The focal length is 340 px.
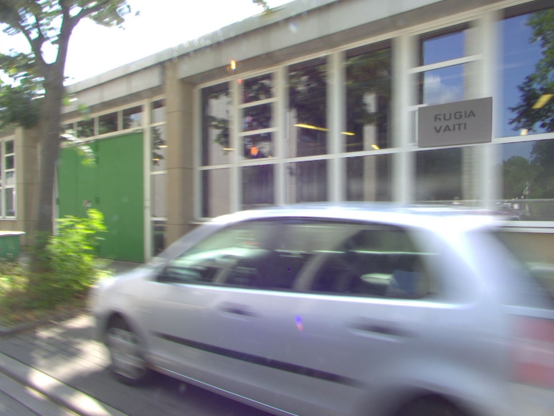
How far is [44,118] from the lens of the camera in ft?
17.0

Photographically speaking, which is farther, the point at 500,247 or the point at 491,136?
the point at 491,136

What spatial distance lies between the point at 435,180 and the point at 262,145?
20.0 metres

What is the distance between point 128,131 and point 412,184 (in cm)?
763

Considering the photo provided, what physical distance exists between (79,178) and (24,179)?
104 inches

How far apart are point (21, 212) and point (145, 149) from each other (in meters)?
6.31

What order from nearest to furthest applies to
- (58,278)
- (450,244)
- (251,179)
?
(450,244) < (58,278) < (251,179)

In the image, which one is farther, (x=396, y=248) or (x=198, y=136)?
(x=198, y=136)

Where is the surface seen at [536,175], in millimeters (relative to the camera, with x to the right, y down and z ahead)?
(3588, -431, 4824)

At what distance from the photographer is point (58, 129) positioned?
526cm

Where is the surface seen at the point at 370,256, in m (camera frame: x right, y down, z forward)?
(0.77, 0.39, 2.86)

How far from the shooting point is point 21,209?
39.0ft

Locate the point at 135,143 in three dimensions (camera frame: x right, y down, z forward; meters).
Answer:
(-3.86, -1.70, 9.38)

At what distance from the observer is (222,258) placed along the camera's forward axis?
319 centimetres

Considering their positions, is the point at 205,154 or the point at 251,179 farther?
the point at 205,154

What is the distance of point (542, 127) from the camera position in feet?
64.0

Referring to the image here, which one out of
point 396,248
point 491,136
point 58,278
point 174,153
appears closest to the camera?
point 396,248

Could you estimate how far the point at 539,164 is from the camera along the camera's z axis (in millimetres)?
4828

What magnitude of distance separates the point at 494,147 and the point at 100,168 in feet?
32.4

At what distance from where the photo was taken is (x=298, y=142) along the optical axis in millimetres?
24588

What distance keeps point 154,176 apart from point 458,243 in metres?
8.60

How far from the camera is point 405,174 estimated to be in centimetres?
569

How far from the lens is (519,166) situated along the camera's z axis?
16.1 ft
